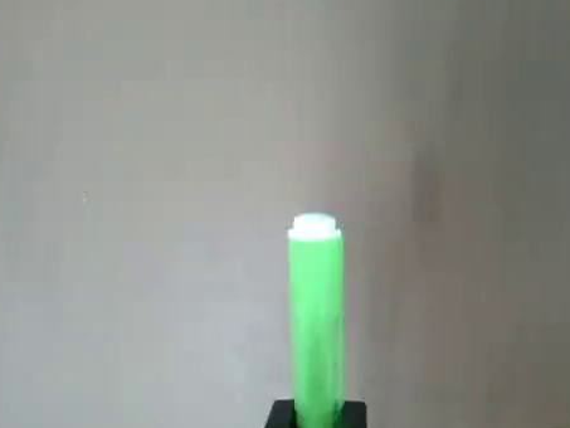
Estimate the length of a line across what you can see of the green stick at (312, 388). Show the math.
Physical span ≈ 1.5 cm
Edges: (293, 388), (342, 388)
Apparent span = 342 − 293 = 49 px
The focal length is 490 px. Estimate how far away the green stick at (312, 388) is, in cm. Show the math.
Distance from the camera = focal length × physical span ÷ apparent span = 490 × 1.5 ÷ 49 = 15.0 cm
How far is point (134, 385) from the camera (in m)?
0.362
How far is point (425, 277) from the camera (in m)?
0.344
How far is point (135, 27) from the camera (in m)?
0.326
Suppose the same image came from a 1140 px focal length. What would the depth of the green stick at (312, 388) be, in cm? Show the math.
Distance from the camera = focal length × physical span ÷ apparent span = 1140 × 1.5 ÷ 49 = 34.9 cm
